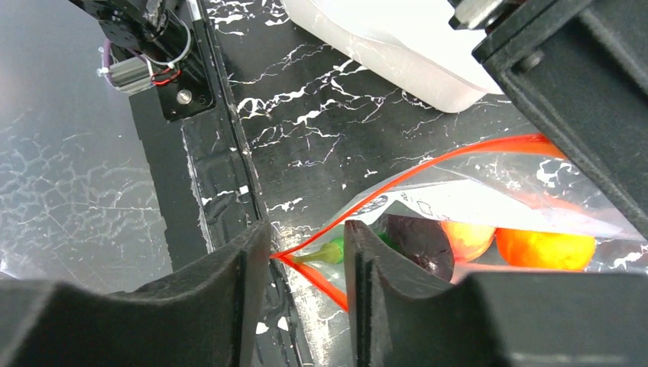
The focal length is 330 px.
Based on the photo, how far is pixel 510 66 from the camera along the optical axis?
88mm

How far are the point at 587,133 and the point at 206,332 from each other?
114 millimetres

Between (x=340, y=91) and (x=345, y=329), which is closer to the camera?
(x=345, y=329)

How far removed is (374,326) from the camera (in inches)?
3.24

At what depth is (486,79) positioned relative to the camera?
248 mm

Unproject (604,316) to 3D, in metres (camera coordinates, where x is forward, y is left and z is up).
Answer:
(0.031, -0.027, -0.012)

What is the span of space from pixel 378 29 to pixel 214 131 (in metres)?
0.244

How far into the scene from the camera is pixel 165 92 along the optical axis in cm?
42.8

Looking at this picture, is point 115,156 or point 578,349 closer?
point 578,349

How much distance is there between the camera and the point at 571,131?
0.319 ft

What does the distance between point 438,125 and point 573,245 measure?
0.192m

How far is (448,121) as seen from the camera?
0.388 metres

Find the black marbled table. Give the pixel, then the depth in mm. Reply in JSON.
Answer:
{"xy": [306, 130], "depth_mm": 405}

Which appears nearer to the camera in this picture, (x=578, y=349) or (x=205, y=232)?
(x=578, y=349)

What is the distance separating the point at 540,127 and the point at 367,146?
0.300 meters

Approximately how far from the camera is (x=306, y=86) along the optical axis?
412 millimetres

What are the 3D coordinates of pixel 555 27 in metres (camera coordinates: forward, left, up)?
(0.079, -0.056, 0.038)

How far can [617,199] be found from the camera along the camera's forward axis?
3.88 inches
